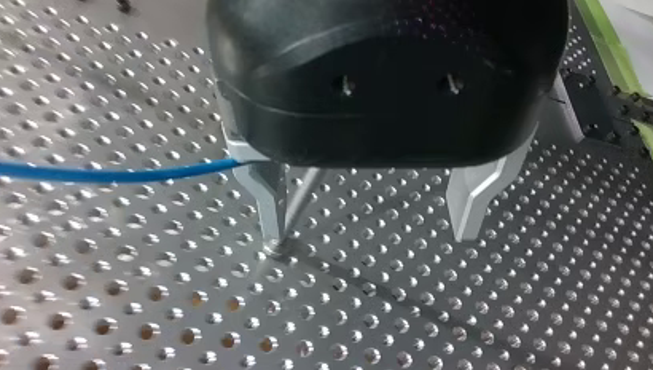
**Question:** What depth does the camera see the thin post at x=297, y=193 at?
**Answer:** 309 millimeters

**Question:** What depth does the camera see the spot at x=260, y=358 at?
**Answer:** 245 millimeters

**Question:** What depth does the camera see the spot at x=27, y=51 at?
**Answer:** 315 millimeters

**Question:** What depth does the camera see the spot at x=395, y=281 at?
**Answer:** 301 millimeters

